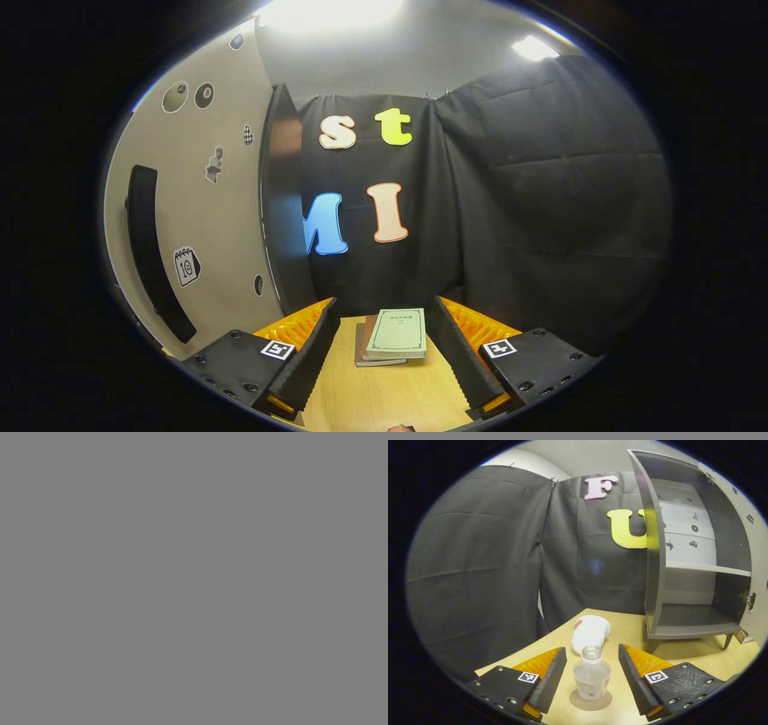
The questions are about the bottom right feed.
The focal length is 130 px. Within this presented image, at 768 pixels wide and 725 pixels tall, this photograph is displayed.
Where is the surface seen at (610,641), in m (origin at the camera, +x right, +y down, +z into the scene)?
(0.118, 0.263, 0.430)

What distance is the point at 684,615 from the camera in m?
0.328

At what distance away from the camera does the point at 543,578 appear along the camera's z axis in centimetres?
93.7

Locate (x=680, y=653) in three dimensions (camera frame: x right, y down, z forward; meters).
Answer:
(0.353, 0.288, 0.261)

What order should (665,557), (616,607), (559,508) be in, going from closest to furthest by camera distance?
(665,557), (616,607), (559,508)

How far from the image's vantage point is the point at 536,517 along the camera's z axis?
0.880 m

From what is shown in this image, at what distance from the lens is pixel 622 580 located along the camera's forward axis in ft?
2.376

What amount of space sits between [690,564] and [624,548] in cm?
50.4

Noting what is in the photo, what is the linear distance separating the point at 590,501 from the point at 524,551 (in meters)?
0.657

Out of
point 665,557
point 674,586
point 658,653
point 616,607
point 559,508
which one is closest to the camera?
point 665,557

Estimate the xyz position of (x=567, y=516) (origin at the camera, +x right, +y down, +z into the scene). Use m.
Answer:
(-0.094, -0.592, 0.872)

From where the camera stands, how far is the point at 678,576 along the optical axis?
430 millimetres

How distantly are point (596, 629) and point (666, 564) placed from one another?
309mm

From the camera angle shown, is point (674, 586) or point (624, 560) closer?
point (674, 586)

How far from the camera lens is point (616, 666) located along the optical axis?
0.283m

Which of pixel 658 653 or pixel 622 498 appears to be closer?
pixel 658 653

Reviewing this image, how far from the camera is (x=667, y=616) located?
352mm

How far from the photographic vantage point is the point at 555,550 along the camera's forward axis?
0.885 meters

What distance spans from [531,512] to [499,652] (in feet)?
3.881

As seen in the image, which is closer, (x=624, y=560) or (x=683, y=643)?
(x=683, y=643)

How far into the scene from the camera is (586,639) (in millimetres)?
359

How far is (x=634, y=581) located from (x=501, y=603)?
2.684 ft

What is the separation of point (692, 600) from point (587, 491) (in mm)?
1177
